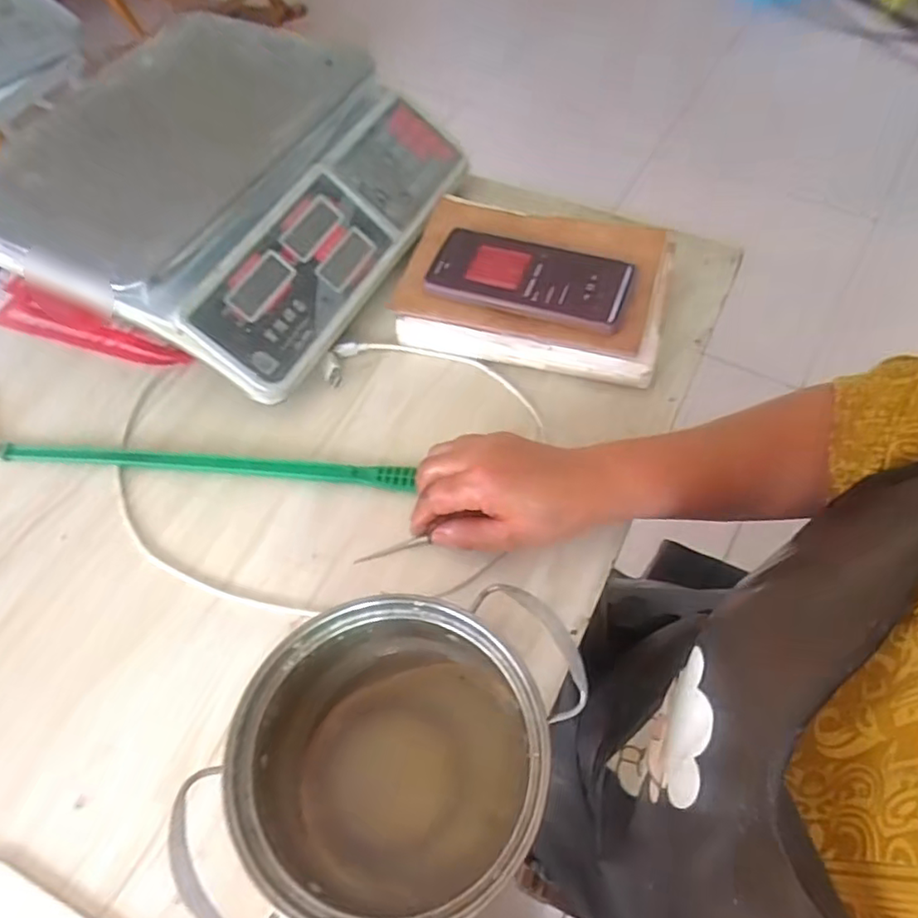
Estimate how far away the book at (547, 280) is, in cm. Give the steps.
Edge pixels: (405, 265), (664, 311)
Physical size ≈ 22.0 cm
Size in pixels = √((664 − 405)² + (311 − 265)²) = 263 px
Focal length ≈ 630 px
Distance = focal length × physical size ÷ size in pixels = 630 × 22.0 ÷ 263 = 52.7 cm
